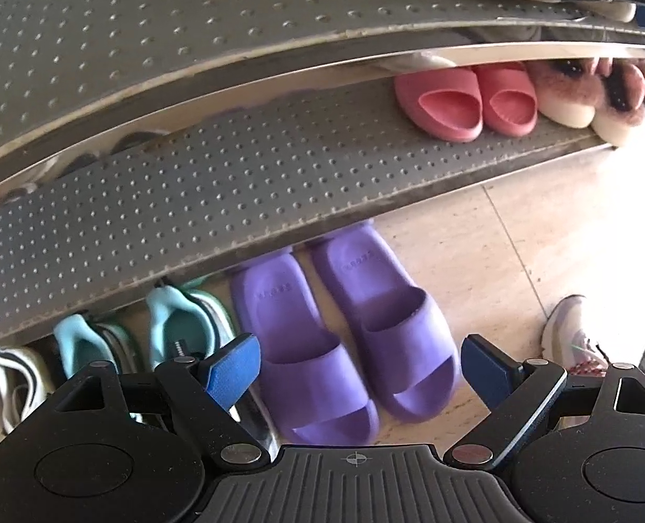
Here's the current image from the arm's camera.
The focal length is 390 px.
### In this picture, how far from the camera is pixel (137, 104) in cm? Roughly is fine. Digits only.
17

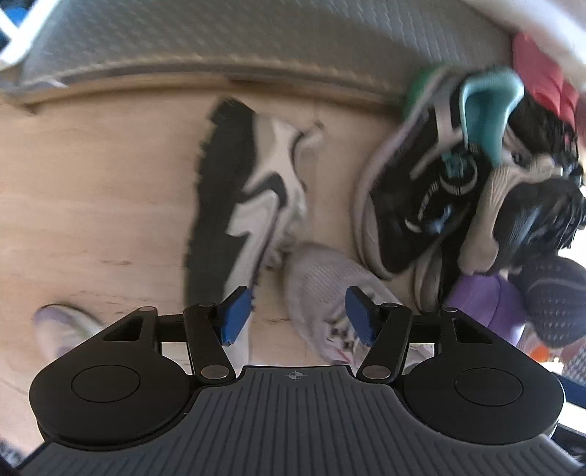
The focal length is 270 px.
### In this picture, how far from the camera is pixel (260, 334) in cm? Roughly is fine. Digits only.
27

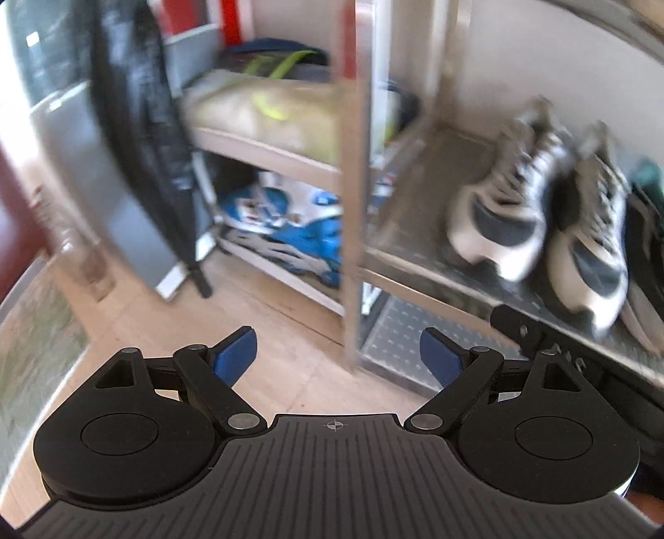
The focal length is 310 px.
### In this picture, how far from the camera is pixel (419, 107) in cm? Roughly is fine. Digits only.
38

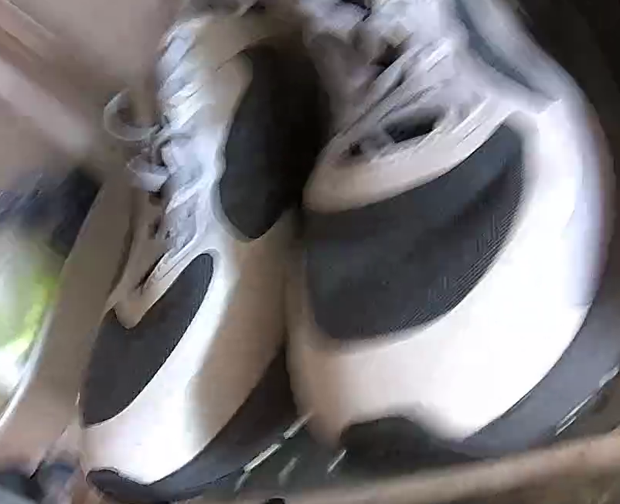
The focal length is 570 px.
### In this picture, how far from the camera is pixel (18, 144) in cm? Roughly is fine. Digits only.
41

